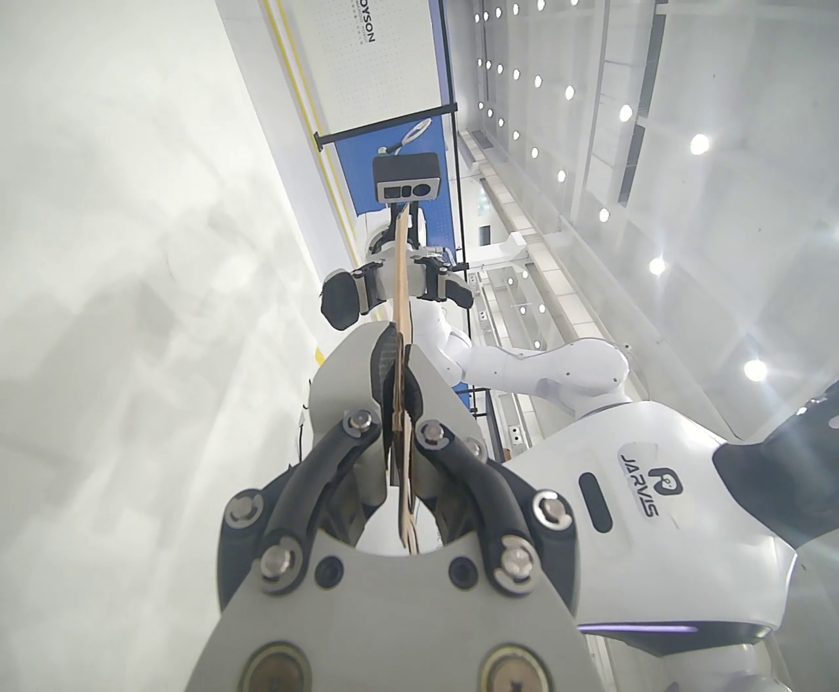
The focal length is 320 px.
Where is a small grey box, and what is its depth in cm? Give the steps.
Location: (403, 176)
Endpoints: (374, 180), (440, 174)
Span in the image = √((440 - 374)² + (180 - 174)²) = 66 px
Physical span ≈ 6.2 cm
Depth = focal length · physical span / span in the image = 320 · 6.2 / 66 = 30.1 cm
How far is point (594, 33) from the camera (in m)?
3.887
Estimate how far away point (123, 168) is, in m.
0.238
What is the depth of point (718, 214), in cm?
308.1
